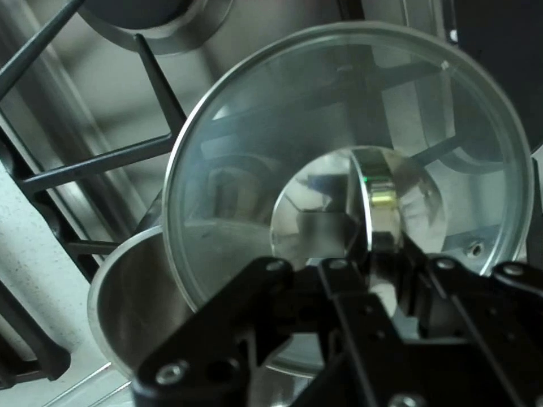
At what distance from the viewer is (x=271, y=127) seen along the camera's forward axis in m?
0.191

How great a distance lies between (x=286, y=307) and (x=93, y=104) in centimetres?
31.7

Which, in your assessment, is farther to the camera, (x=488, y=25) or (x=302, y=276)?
(x=488, y=25)

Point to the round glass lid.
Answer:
(294, 107)

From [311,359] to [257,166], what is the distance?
0.332 feet

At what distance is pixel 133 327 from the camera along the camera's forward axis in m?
0.282

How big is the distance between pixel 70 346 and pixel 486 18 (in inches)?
20.67

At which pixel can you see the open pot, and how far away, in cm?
[139, 305], 28.5 cm

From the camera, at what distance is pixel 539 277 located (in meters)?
0.115

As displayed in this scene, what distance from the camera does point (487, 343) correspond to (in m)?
0.085

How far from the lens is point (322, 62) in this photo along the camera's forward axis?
180 mm

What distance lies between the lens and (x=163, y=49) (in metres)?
0.338

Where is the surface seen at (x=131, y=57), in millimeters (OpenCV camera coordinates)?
(-113, -119, 346)

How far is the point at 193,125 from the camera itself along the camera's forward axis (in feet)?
0.612

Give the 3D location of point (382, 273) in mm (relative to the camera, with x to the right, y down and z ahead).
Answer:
(41, 26, 152)

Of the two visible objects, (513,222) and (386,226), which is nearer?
(386,226)

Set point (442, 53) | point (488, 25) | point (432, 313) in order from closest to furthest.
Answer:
1. point (432, 313)
2. point (442, 53)
3. point (488, 25)

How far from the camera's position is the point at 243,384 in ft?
0.301

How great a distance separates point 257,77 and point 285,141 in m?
0.031
